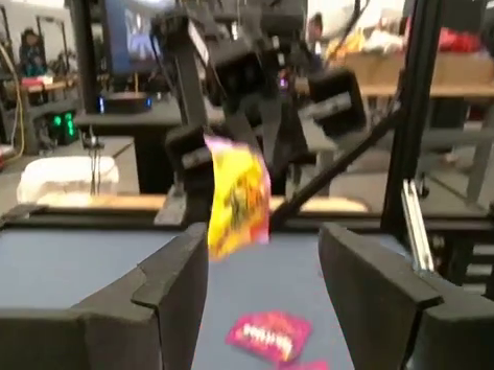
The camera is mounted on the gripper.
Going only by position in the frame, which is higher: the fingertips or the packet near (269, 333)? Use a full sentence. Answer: In the frame, the fingertips appear higher than the packet near (269, 333).
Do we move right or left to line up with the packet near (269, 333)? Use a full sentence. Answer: The packet near (269, 333) is positioned to the gripper's right.
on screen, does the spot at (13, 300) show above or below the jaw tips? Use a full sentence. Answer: The spot at (13, 300) appears below the jaw tips in the shot.
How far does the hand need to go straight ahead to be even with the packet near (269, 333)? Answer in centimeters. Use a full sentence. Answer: The packet near (269, 333) lies ahead of the gripper tips, along the gripper axis, by 21.1 cm.
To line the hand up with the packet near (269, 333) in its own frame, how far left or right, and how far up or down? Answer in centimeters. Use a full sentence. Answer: To center the packet near (269, 333) on the tool axis, the gripper moves 3.3 cm to the right and 23.9 cm down.
